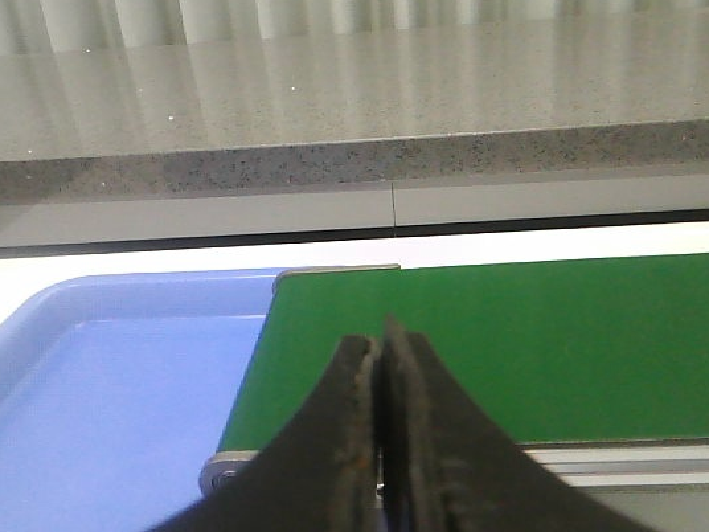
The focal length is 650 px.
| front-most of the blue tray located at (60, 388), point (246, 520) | point (246, 520) |
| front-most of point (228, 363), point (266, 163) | point (228, 363) |
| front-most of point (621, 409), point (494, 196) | point (621, 409) |
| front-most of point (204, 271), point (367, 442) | point (367, 442) |
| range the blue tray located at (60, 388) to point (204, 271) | 4.9 in |
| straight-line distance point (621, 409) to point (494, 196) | 13.0 in |
